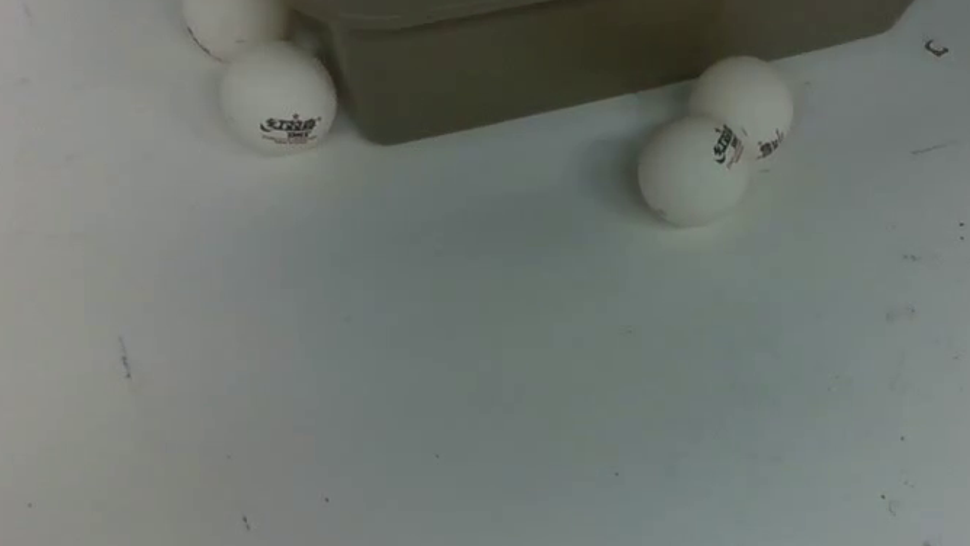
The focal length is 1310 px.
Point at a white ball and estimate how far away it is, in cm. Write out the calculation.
Position in the image: (278, 98)
Endpoints: (250, 51), (308, 147)
Span in the image = √((308 - 250)² + (147 - 51)²) = 112 px
Physical span ≈ 3.7 cm
Depth = focal length · physical span / span in the image = 1310 · 3.7 / 112 = 43.3 cm
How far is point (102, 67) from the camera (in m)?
0.490
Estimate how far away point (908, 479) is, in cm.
42.3
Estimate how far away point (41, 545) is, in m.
0.369
